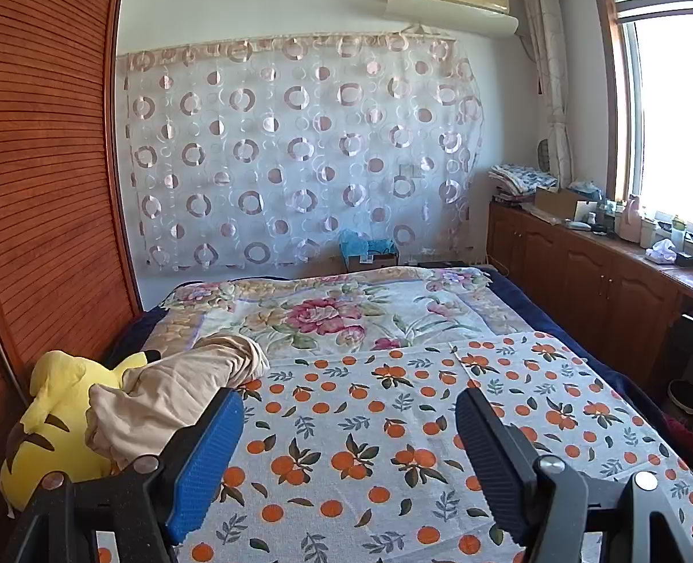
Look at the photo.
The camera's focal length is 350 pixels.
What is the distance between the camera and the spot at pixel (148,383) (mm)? 363
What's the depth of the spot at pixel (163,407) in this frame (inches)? 13.3
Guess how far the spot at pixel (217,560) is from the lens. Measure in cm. 21.2
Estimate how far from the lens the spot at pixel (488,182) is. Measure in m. 2.187
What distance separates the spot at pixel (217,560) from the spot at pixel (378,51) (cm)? 230.9
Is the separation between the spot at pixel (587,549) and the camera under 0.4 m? Yes.
